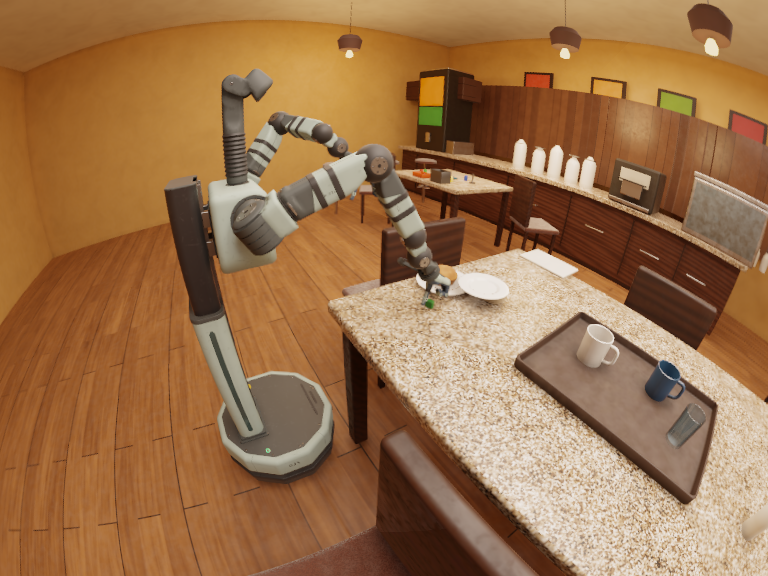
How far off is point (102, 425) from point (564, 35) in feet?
15.974

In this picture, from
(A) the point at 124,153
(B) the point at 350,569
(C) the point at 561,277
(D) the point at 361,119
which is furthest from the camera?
(D) the point at 361,119

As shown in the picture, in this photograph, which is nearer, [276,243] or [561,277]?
[276,243]

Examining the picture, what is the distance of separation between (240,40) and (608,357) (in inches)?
228.71

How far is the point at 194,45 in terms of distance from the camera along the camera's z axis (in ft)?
10.279

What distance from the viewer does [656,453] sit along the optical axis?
0.459 meters

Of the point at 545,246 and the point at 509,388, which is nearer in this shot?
the point at 509,388

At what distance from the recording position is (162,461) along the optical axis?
43.15 inches

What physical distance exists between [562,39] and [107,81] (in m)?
6.063

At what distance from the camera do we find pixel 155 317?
6.873 ft

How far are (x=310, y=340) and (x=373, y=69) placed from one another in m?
5.342

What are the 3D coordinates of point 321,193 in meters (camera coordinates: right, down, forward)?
(-0.132, -0.200, 0.628)

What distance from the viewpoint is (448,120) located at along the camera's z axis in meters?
4.480

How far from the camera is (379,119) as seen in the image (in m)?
5.480

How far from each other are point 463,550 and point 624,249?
362.8 centimetres

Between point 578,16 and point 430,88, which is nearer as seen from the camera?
point 578,16

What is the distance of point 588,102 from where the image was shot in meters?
3.360

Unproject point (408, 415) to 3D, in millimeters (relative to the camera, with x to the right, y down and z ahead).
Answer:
(127, 663, 1520)

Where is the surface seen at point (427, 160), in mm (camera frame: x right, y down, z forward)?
(696, -2040, 4655)

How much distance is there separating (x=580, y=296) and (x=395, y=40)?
6.139 metres

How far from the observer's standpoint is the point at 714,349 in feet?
5.931

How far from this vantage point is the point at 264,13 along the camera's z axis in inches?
125.89

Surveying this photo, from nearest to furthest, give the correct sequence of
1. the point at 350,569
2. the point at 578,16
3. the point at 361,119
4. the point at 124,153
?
the point at 350,569 → the point at 578,16 → the point at 124,153 → the point at 361,119
